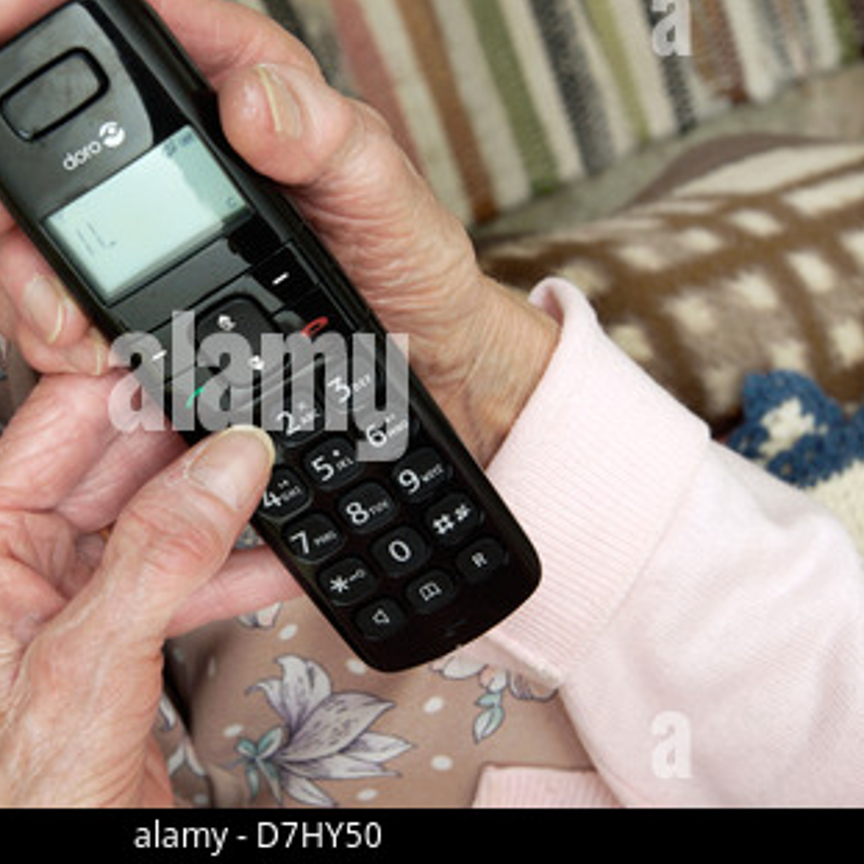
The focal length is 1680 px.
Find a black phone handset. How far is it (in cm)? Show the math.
Location: (240, 326)
Endpoints: (18, 37), (484, 632)
Size in the image = sqrt((484 - 18)^2 + (632 - 37)^2) = 756 px
Physical size ≈ 15.6 cm
Depth = focal length * physical size / size in the image = 1680 * 15.6 / 756 = 34.7 cm
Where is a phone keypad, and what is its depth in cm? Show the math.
Location: (345, 465)
Endpoints: (229, 287), (454, 629)
Size in the image = sqrt((454 - 229)^2 + (629 - 287)^2) = 409 px
Physical size ≈ 8.8 cm
Depth = focal length * physical size / size in the image = 1680 * 8.8 / 409 = 36.1 cm
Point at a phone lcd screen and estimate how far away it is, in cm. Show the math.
Location: (148, 215)
Endpoints: (73, 259), (223, 170)
Size in the image = sqrt((223 - 73)^2 + (259 - 170)^2) = 174 px
Physical size ≈ 3.5 cm
Depth = focal length * physical size / size in the image = 1680 * 3.5 / 174 = 33.8 cm
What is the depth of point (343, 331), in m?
0.351
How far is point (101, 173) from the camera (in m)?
0.333
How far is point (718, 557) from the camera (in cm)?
37.5
